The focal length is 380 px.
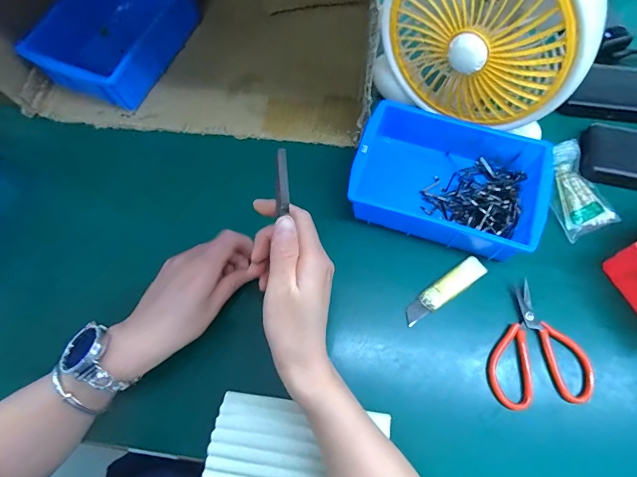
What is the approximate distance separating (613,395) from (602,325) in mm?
71

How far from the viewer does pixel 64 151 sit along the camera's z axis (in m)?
0.529

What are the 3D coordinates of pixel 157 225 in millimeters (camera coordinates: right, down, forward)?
(-207, -17, 518)

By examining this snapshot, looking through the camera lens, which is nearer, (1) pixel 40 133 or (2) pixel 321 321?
(2) pixel 321 321

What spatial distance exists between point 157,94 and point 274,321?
0.405 metres

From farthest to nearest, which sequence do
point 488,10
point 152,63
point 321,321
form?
1. point 152,63
2. point 488,10
3. point 321,321

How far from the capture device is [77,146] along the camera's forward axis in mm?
527

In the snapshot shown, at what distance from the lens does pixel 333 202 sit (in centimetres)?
46.3

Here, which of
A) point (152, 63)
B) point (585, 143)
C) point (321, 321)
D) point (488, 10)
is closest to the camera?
point (321, 321)

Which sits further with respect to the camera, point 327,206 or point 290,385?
point 327,206

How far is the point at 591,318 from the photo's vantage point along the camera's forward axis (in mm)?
398

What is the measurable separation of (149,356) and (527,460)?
36.8 centimetres

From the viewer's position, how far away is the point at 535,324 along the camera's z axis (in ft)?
1.284

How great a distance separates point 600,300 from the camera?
40.2 centimetres

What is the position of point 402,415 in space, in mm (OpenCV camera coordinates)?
(85, 177, 377)

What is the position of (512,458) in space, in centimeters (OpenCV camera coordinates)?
(18.7, 21.2, 35.6)

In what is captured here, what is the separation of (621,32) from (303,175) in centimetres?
48.9

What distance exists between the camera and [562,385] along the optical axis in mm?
373

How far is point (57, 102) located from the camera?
561mm

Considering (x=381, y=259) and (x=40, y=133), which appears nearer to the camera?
(x=381, y=259)

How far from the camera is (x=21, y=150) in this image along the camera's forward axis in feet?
1.750

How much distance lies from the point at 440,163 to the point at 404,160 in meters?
0.047

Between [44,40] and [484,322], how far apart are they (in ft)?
2.068
